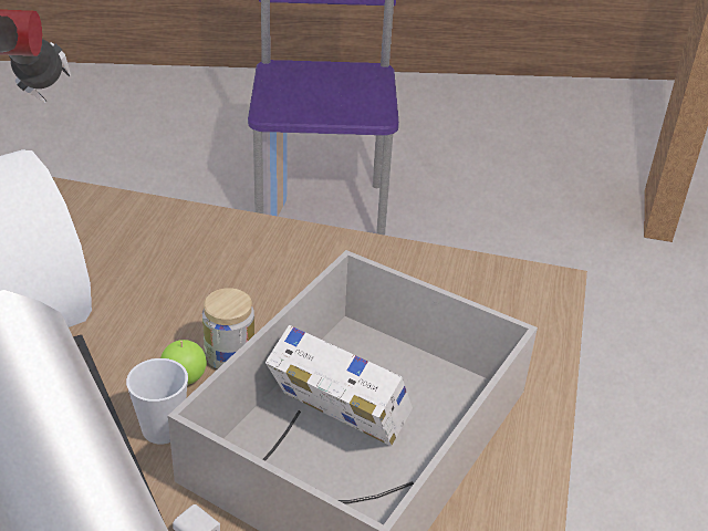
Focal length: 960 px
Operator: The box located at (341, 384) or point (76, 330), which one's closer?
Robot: The box located at (341, 384)
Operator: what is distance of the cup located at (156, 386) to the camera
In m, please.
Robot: 1.27m
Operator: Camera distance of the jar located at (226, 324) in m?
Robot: 1.31m
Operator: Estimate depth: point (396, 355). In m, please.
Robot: 1.41m
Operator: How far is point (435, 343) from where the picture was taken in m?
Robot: 1.40m
